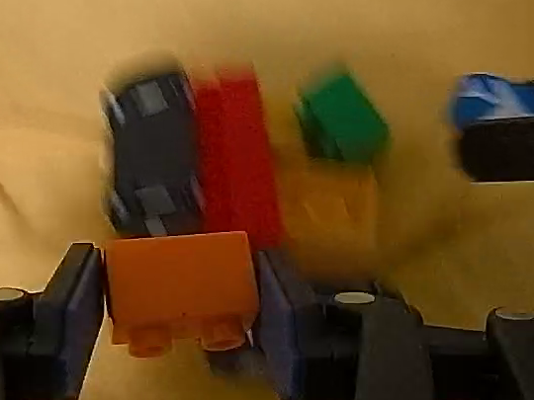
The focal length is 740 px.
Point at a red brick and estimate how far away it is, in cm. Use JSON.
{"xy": [238, 158], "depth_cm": 23.5}
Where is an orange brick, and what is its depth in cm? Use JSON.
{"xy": [181, 286], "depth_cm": 14.2}
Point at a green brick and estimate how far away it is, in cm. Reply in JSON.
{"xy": [342, 114], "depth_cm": 25.4}
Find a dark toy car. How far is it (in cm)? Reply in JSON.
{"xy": [154, 153], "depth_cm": 24.1}
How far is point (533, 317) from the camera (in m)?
0.092
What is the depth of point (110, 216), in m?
0.235
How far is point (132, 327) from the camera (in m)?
0.140
